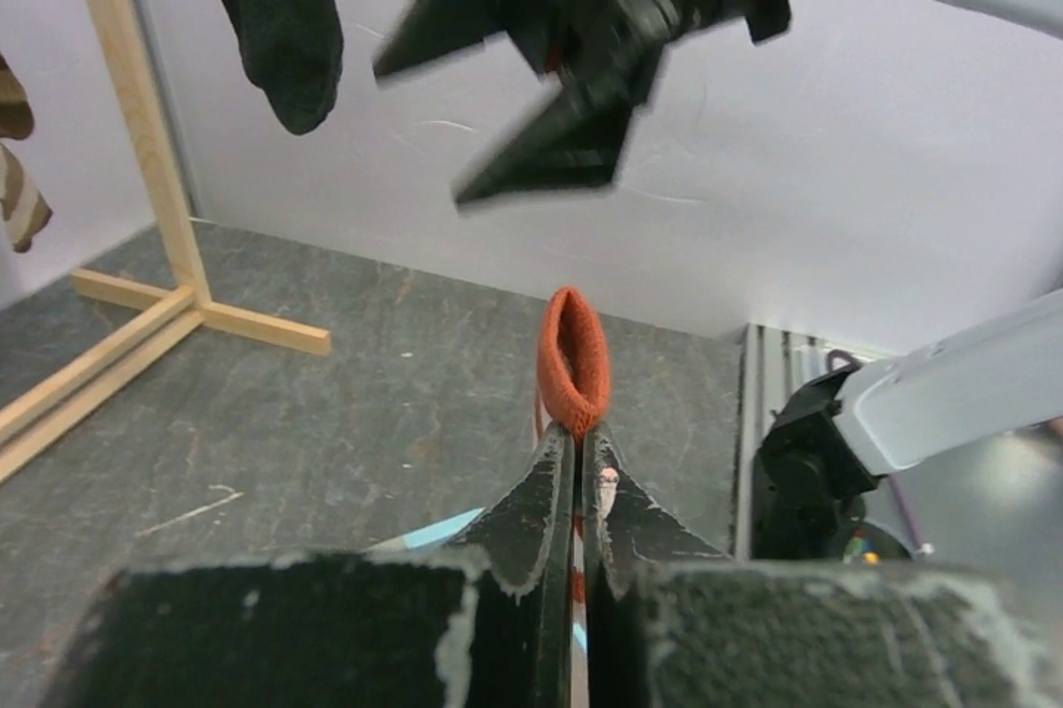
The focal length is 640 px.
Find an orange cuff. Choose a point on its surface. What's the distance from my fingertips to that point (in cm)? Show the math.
Where the fingertips would meet: at (580, 435), depth ~ 14.9 cm
Orange cuff: at (573, 360), depth ~ 15.9 cm
Ahead = object depth - fingertip depth = 15.9 - 14.9 = 1.0 cm
Right of the fingertips ~ -0.2 cm
Down from the fingertips ~ -1.7 cm
Straight-line distance = sqrt(ahead**2 + right**2 + down**2) = sqrt(1.0**2 + (-0.2)**2 + (-1.7)**2) = 2.0 cm
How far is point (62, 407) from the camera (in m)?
0.497
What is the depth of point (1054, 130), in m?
0.568
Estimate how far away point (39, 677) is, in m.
0.365
